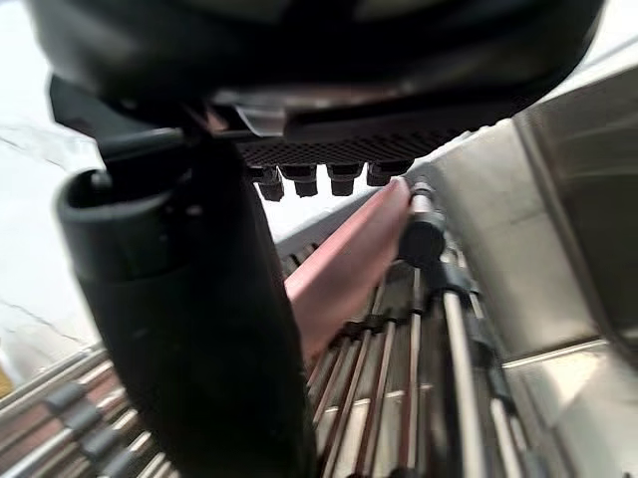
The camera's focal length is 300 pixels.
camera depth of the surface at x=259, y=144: 6.8 centimeters
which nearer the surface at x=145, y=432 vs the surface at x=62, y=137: the surface at x=145, y=432
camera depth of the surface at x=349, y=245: 11.9 centimeters
